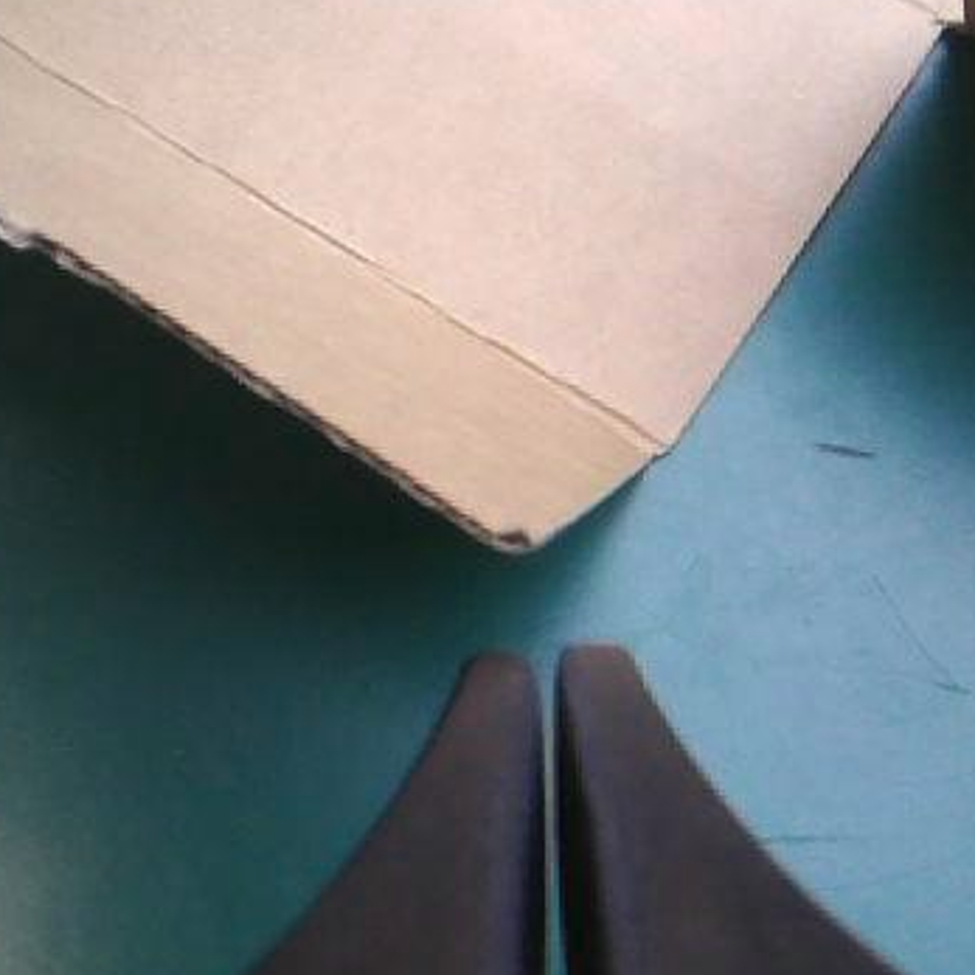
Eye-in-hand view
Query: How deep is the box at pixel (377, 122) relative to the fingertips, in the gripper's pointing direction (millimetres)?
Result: Close to 158mm.
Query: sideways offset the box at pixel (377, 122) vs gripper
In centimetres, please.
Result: 3cm left to line up with the box at pixel (377, 122).
